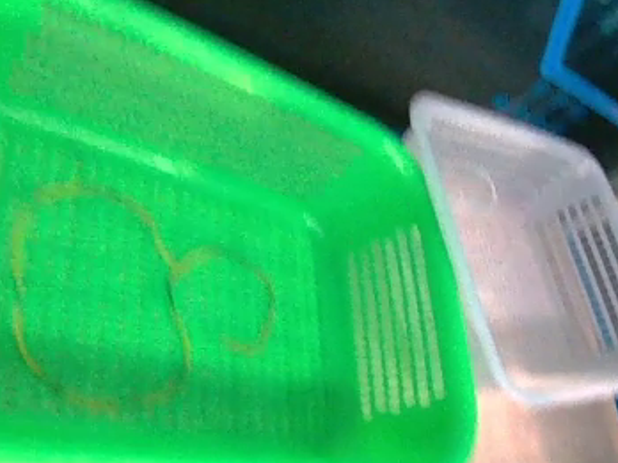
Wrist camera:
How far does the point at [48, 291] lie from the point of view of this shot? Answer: I'd say 0.399 metres.
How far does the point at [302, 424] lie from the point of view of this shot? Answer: I'd say 0.479 metres.
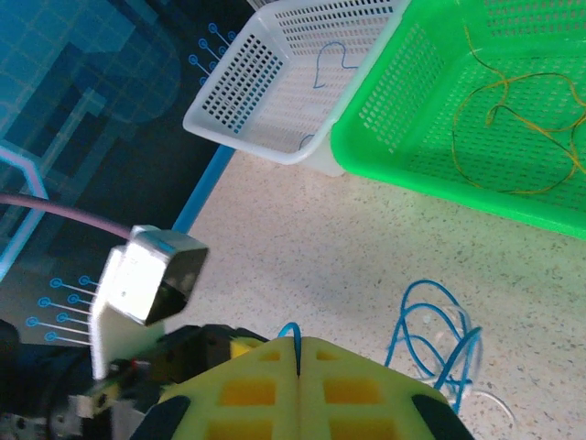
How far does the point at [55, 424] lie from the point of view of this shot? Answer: I'd say 0.174 metres.
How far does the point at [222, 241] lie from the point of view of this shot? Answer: I'd say 0.580 metres.
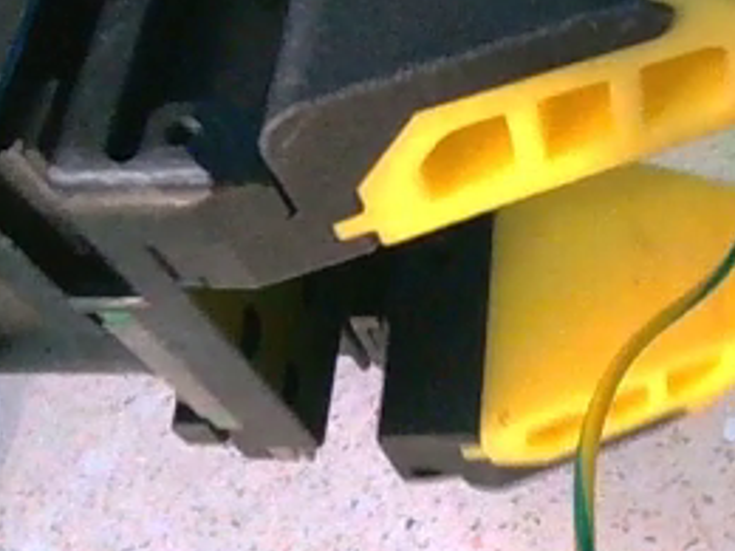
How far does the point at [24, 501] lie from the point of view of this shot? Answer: I'd say 0.523 metres.
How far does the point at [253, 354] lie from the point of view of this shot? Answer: I'd say 0.135 metres.
